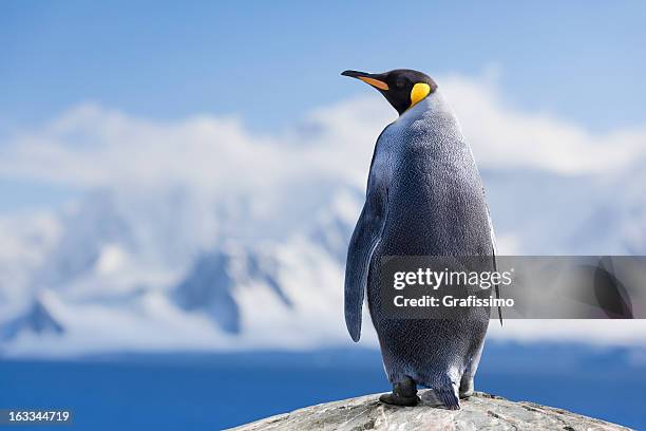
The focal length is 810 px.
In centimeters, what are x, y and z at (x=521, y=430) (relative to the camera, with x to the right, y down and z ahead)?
(92, 99, 372)

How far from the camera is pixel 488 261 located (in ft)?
12.9

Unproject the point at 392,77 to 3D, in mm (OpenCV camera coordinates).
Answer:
(356, -710, 4168)

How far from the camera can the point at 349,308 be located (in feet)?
12.8

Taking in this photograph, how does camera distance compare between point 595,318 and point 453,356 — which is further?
point 595,318

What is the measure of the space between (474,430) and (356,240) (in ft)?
3.40

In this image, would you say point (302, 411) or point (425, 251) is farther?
point (302, 411)

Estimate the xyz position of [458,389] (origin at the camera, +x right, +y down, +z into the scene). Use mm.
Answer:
(652, 835, 3887)

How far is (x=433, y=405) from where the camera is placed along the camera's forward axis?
12.6 ft

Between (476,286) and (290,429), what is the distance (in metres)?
1.20

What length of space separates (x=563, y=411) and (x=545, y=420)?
402 millimetres

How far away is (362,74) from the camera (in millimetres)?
4277

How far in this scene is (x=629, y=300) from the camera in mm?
5055

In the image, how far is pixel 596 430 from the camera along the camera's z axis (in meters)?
3.96

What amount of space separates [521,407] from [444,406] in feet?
1.69

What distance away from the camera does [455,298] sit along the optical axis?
3.85m

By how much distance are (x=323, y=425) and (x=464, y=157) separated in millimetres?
1496

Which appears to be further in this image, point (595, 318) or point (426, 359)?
point (595, 318)

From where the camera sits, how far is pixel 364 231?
392cm

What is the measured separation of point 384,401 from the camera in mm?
3998

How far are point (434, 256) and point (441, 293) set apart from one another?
195 mm
